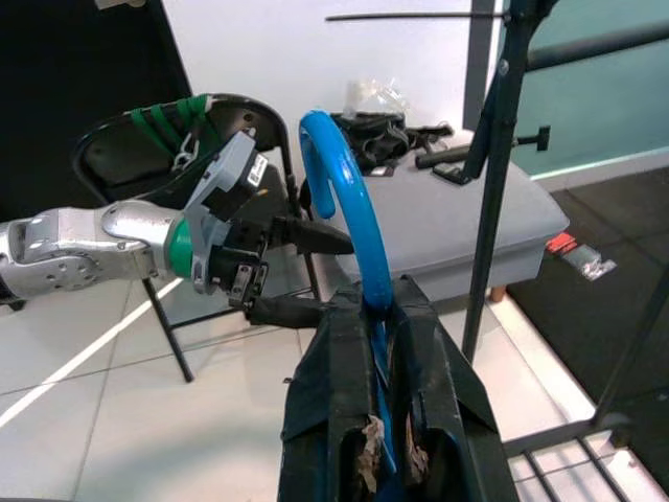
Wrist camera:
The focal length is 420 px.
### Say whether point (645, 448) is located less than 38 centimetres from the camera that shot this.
nope

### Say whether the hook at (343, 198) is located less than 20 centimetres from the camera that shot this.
yep

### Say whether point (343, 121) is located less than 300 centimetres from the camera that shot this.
yep

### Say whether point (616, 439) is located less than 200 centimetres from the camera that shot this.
yep

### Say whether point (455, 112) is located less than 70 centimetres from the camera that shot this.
nope

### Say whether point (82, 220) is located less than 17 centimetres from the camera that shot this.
nope

